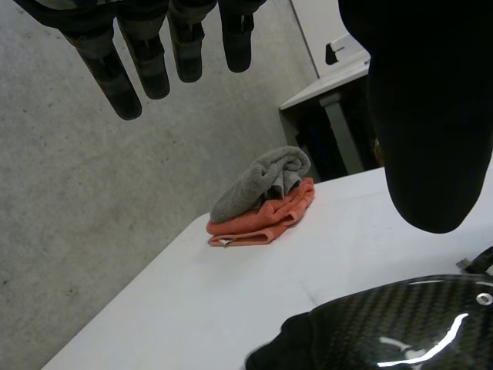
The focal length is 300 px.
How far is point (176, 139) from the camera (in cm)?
98.7
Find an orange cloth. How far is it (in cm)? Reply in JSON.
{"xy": [256, 227], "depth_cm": 60.6}
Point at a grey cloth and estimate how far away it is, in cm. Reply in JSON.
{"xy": [278, 171], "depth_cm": 59.4}
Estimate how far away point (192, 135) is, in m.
1.065
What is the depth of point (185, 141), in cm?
102.3
